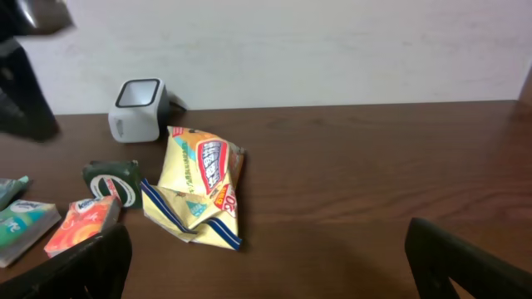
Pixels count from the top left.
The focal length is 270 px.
**Question:** How far away from the viewer does the yellow snack bag at (189, 203) sit, in inches?
**Answer:** As far as I can tell, the yellow snack bag at (189, 203) is 11.2 inches from the camera.

**Question:** is the white barcode scanner at (139, 113) over 2 inches wide
(yes/no)
**Answer:** Yes

